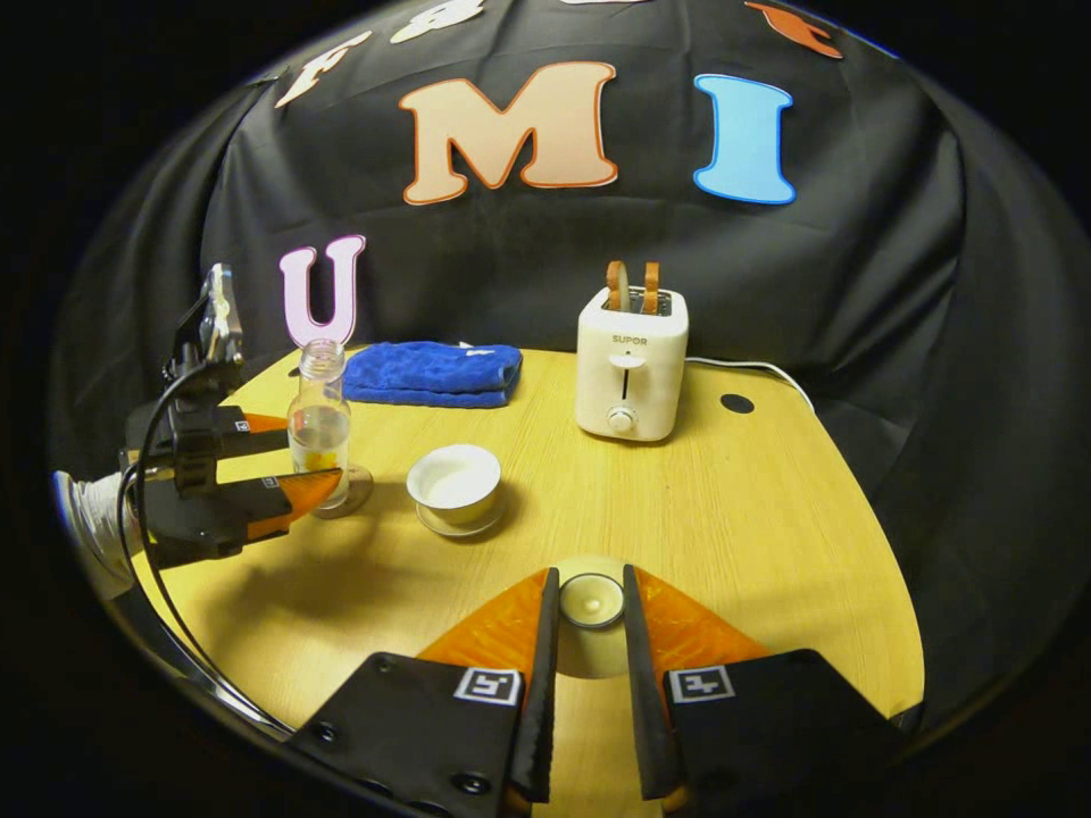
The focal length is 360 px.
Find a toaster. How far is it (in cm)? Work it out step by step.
Position in the image: (631, 342)
Endpoints: (577, 359), (683, 367)
Size in pixels = sqrt((683 - 577)^2 + (367 - 359)^2) = 106 px
Real size: about 11.8 cm
Distance = focal length * real size / size in pixels = 360 * 11.8 / 106 = 40.1 cm
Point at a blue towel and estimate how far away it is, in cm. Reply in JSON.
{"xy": [418, 373], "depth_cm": 54.6}
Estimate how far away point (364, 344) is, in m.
0.708
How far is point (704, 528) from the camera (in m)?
0.324
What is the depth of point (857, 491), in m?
0.351
